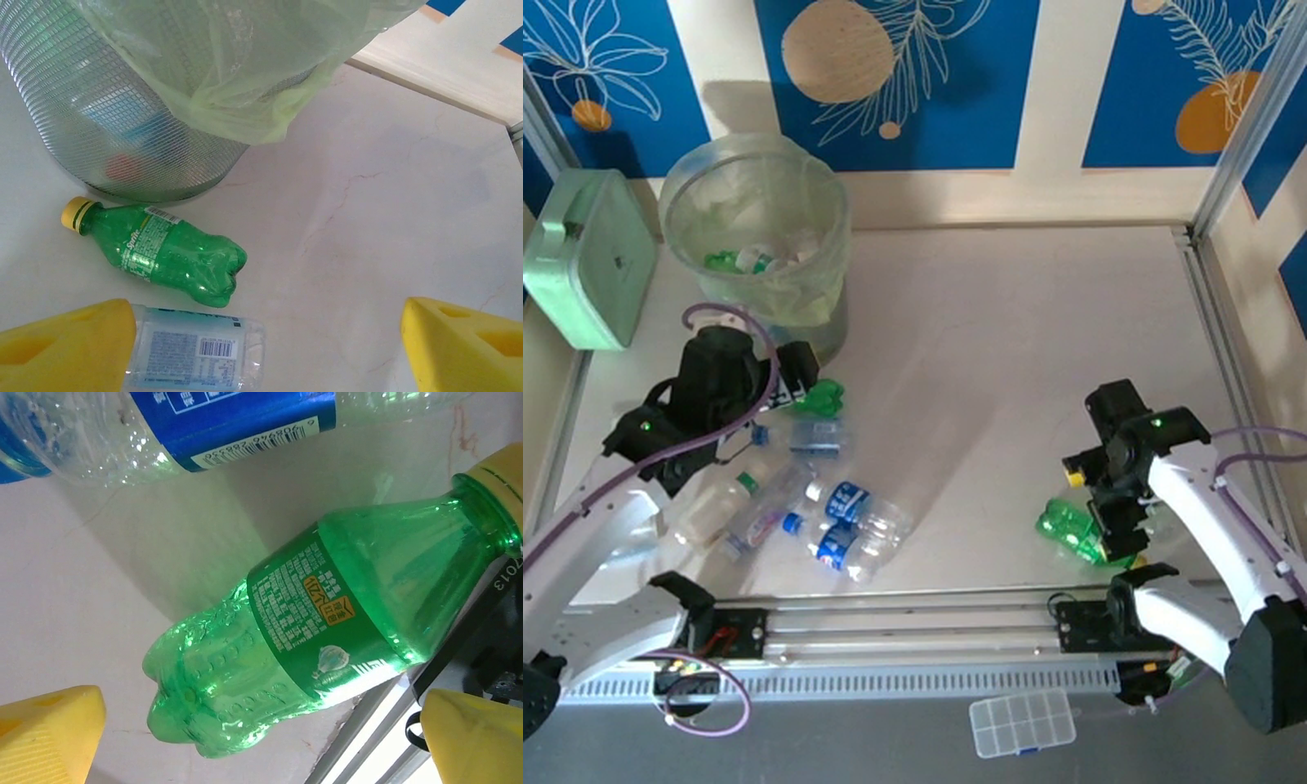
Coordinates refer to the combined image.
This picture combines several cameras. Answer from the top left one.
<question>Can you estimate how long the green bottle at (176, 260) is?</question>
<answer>Best guess, 15.7 centimetres.</answer>
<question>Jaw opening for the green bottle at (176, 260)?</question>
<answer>Looks like 5.7 centimetres.</answer>
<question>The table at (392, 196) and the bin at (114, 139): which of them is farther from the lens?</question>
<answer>That's the table.</answer>
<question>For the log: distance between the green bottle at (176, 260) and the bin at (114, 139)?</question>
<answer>Estimated: 10.5 centimetres.</answer>
